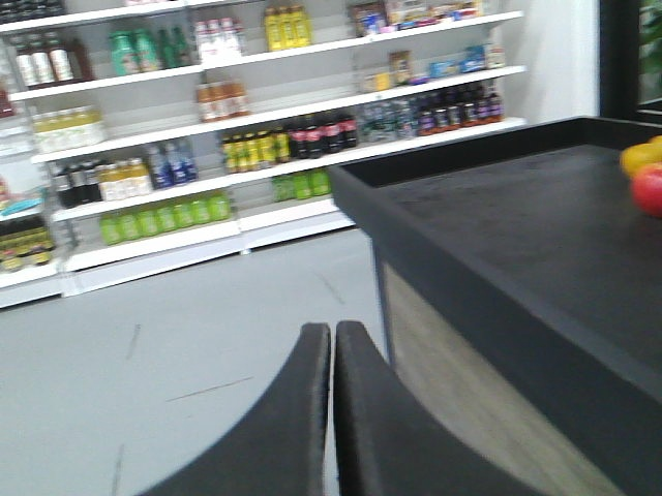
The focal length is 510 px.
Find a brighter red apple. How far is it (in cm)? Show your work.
Position in the image: (647, 183)
Endpoints: (646, 166), (646, 212)
Size in the image = 212 - 166 = 46 px
Real size ≈ 7.6 cm
Depth = focal length × real size / size in the image = 510 × 7.6 / 46 = 84.3 cm
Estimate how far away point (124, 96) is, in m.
2.806
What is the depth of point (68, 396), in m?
1.829
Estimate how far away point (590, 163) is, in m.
1.199
